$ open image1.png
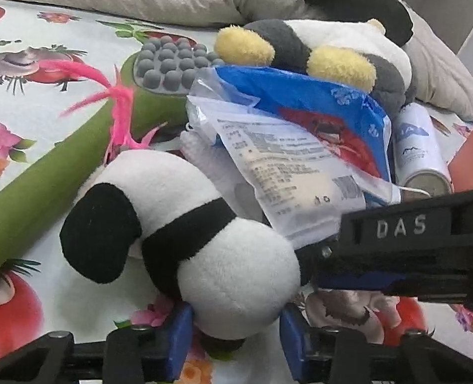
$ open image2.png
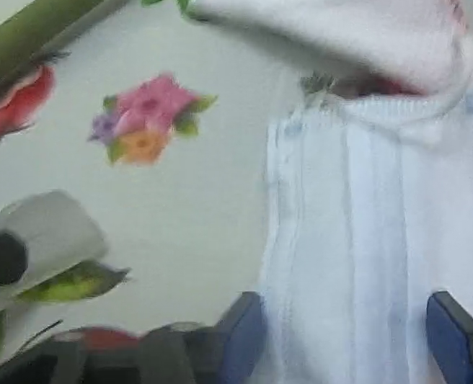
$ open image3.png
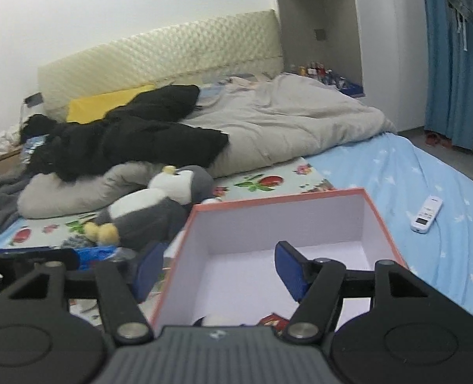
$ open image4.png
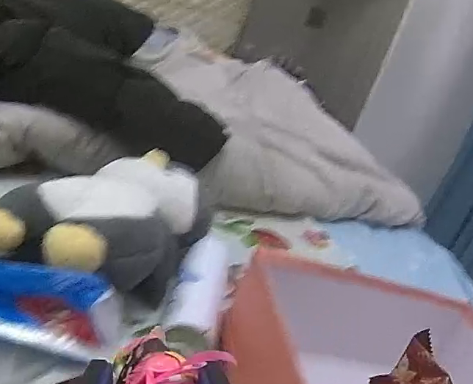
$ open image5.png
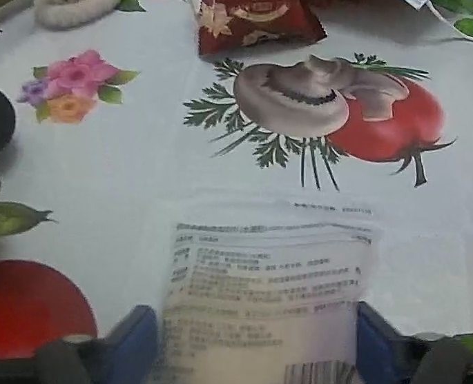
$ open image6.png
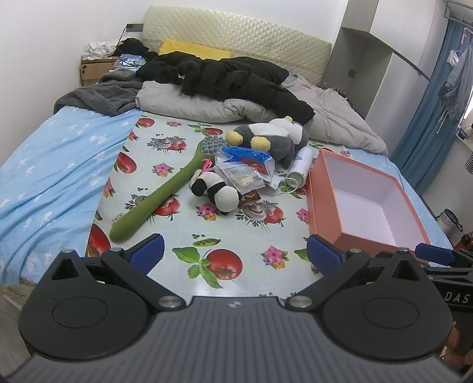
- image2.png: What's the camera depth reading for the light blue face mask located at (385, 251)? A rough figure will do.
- 18 cm.
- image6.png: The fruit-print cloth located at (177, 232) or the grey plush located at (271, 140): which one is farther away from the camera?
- The grey plush.
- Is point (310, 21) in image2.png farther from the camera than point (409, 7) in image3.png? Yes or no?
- No.
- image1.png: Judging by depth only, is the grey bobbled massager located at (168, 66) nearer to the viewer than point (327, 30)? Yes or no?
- Yes.
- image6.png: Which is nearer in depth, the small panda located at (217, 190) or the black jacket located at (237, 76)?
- The small panda.
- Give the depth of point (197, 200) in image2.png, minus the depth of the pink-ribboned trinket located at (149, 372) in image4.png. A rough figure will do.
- 9 cm.
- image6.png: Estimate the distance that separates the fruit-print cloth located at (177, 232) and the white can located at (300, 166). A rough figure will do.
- 40 cm.
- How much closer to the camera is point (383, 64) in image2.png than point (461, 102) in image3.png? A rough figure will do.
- 137 cm.
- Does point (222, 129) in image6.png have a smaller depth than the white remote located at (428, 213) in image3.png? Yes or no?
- No.
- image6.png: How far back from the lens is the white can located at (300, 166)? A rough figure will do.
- 64 cm.
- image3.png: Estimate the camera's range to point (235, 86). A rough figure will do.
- 127 cm.
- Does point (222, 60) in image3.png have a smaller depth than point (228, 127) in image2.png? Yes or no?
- No.
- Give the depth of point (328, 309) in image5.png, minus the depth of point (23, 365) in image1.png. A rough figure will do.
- 10 cm.
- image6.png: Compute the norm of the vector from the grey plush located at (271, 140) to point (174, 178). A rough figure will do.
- 29 cm.
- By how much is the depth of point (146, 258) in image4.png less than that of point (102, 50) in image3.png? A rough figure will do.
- 117 cm.
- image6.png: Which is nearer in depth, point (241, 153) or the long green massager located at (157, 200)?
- The long green massager located at (157, 200).
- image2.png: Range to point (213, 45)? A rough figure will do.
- 27 cm.
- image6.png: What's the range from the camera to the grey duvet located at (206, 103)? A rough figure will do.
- 85 cm.
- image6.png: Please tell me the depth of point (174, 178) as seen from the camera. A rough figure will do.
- 52 cm.
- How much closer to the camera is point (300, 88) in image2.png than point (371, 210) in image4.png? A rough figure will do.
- 86 cm.
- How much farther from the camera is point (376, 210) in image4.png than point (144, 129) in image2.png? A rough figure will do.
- 86 cm.
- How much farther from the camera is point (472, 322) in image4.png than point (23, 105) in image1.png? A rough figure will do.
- 36 cm.
